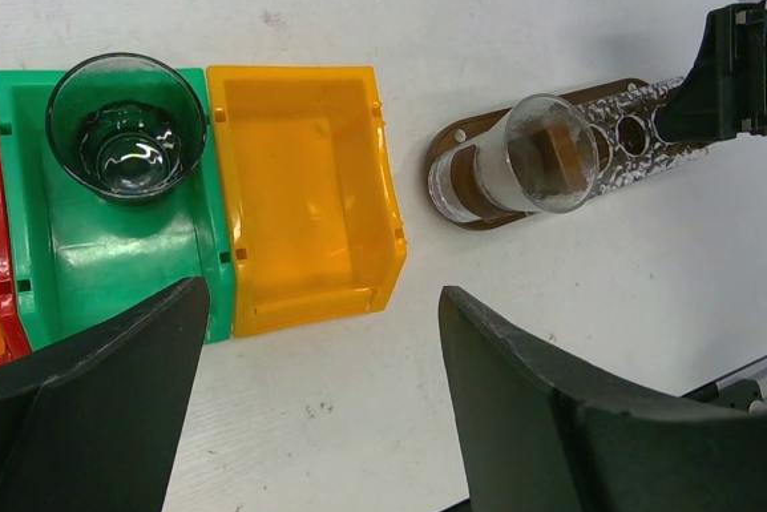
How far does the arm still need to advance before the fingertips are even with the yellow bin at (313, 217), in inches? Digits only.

7.8

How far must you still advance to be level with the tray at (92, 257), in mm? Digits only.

135

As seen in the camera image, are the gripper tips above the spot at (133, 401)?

yes

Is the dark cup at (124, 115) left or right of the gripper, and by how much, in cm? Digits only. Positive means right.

-13.3

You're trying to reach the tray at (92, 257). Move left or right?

left

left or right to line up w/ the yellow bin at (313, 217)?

left

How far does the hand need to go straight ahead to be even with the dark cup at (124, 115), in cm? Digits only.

18.2

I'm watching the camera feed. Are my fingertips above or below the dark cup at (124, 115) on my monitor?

below

